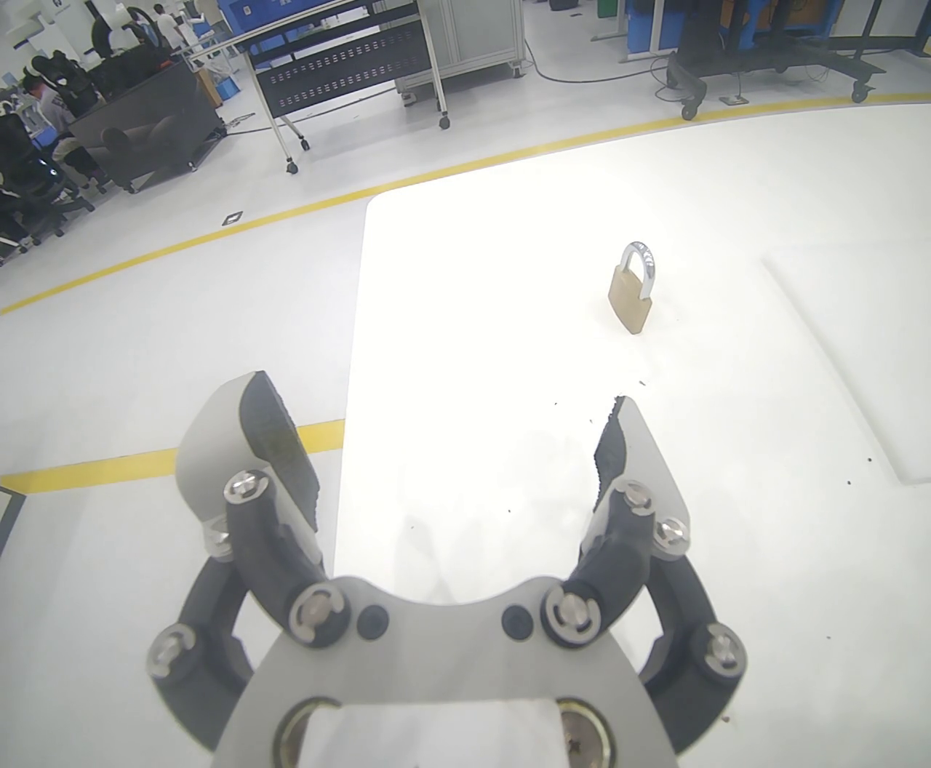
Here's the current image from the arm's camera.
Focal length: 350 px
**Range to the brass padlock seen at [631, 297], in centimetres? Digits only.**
25.6

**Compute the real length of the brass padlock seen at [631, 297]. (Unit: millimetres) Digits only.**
64

